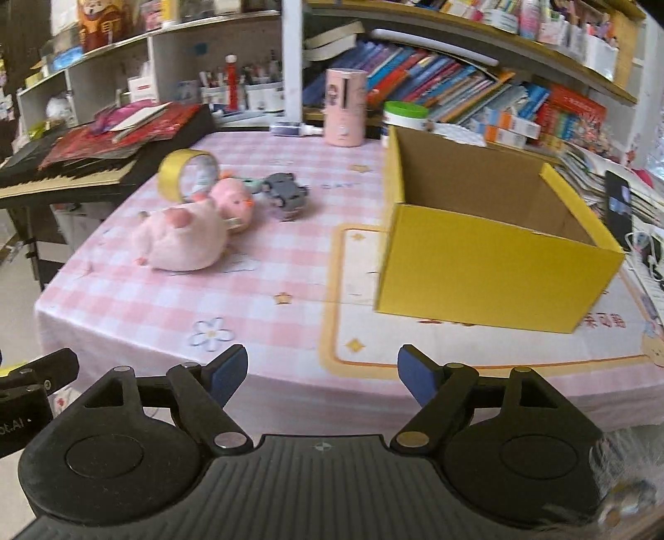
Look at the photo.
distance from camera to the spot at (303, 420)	270 mm.
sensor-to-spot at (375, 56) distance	601 mm.
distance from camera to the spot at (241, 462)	50 mm.
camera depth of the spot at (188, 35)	714 mm.
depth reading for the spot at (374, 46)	586 mm.
